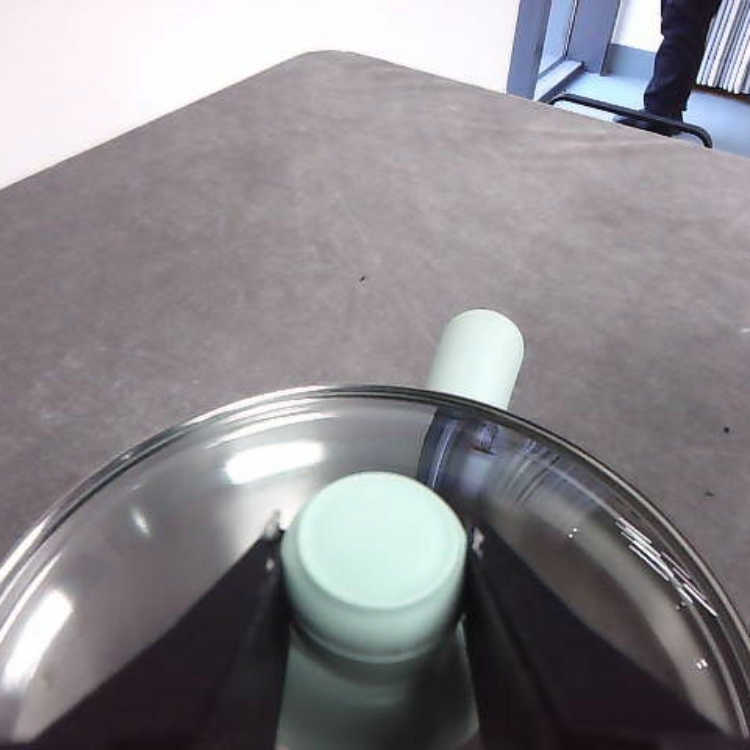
Assuming the lens faces north, is the small mint-green knob at pixel (372, 550) west or east of the lid at pixel (116, 563)?
Answer: east
If the small mint-green knob at pixel (372, 550) stays put and the lid at pixel (116, 563) is nudged so they touch, which way is the lid at pixel (116, 563) nudged, right or left, as the camera sees it?
Answer: right
Under the convention that brightness falls off with distance from the lens in a depth image, which object shows up more brightly, the small mint-green knob at pixel (372, 550) or the lid at pixel (116, 563)?
Answer: the small mint-green knob
